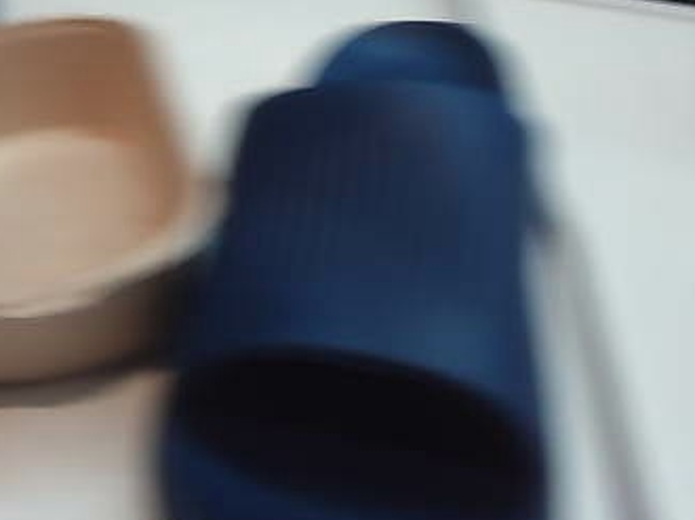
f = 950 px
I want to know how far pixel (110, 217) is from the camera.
361 mm.
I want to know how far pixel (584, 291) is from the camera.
325 mm.
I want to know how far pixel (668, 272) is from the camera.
333 mm.
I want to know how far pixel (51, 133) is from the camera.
404 mm.
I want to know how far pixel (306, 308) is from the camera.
242 mm.
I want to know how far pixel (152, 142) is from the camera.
376 mm.
